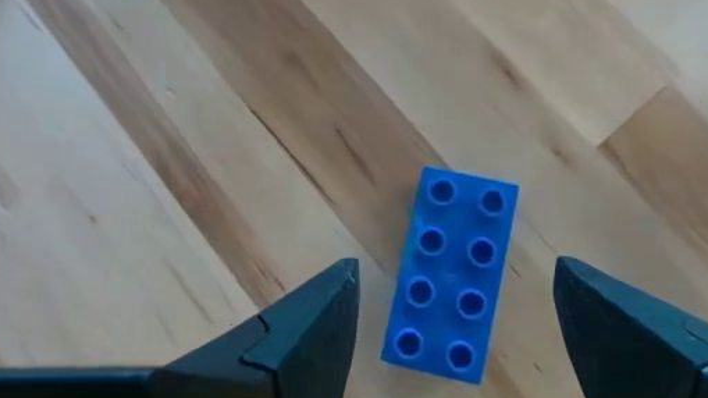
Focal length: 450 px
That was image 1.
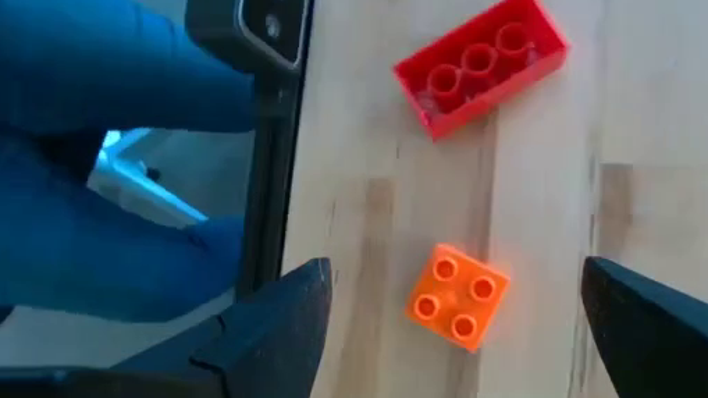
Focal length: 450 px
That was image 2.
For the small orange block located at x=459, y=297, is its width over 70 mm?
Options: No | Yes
No
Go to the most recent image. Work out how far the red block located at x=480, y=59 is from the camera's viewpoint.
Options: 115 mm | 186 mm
186 mm
